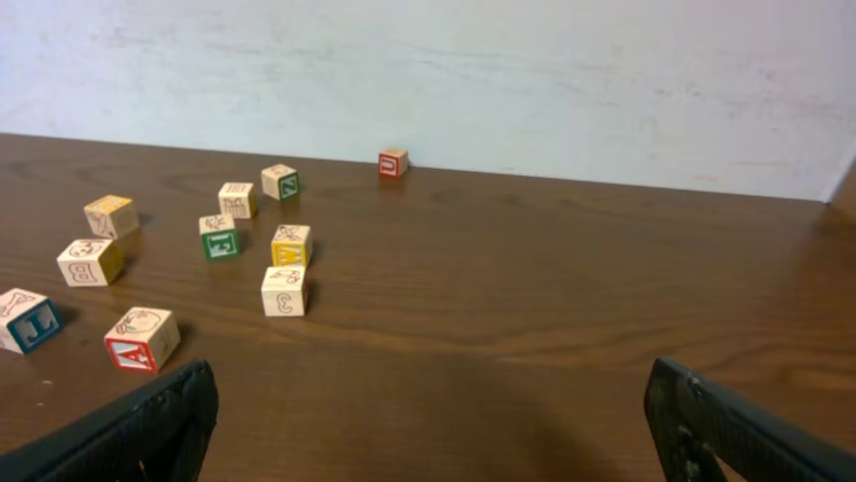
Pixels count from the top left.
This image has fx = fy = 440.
Quick one: lateral offset from the jaws to the whitish block at column 141, row 340?
(1) 181 mm left
(2) 181 mm right
1
How far in the gripper's pointing direction does the whitish block at column 141, row 340 lie beyond the fingertips?
(1) 281 mm
(2) 43 mm
(3) 150 mm
(4) 80 mm
3
Tell me how much farther the gripper must advance to line up with the blue-printed cube at column 31, row 323.
(1) 349 mm
(2) 171 mm
2
If the gripper were to line up with the green-printed cube at column 218, row 232, would it shift left or right?
(1) left
(2) right
1
Project the fingertip-to-green-printed cube at column 218, row 232 vector onto the approach axis: how long is it?
(1) 284 mm
(2) 83 mm
(3) 154 mm
1
Please say if the blue-printed cube at column 31, row 323 is on the left or right of the tool.
(1) right
(2) left
2
